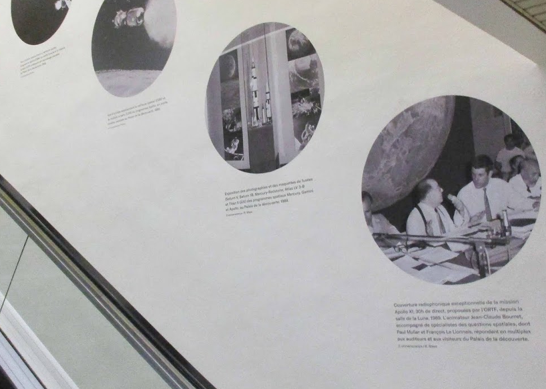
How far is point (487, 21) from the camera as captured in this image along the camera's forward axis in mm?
2843

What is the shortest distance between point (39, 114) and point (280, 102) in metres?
2.71

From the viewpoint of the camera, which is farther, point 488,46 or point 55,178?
point 55,178

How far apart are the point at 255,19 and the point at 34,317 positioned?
2.36 meters

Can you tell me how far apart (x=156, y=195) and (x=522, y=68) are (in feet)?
8.80

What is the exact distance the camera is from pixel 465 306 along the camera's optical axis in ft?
11.6

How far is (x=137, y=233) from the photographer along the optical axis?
507cm

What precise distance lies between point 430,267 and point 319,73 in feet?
4.47

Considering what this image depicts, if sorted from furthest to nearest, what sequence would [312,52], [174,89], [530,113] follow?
[174,89] → [312,52] → [530,113]

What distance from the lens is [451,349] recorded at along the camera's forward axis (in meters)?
3.56

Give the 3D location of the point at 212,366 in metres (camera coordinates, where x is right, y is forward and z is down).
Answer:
(-0.40, 4.50, 1.14)

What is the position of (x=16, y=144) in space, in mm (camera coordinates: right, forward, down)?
(-2374, 6141, -466)

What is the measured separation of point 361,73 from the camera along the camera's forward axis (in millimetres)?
4008

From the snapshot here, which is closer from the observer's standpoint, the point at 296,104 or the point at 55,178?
the point at 296,104

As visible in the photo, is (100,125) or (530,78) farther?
(100,125)

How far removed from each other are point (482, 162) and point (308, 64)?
50.0 inches

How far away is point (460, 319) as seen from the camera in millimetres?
3546

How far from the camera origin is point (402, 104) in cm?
382

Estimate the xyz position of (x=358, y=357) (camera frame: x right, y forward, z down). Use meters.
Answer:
(0.48, 3.86, 0.91)

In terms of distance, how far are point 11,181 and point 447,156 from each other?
4.16 m

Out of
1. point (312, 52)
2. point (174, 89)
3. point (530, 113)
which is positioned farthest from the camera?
point (174, 89)

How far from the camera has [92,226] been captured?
212 inches

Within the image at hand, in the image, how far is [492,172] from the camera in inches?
138
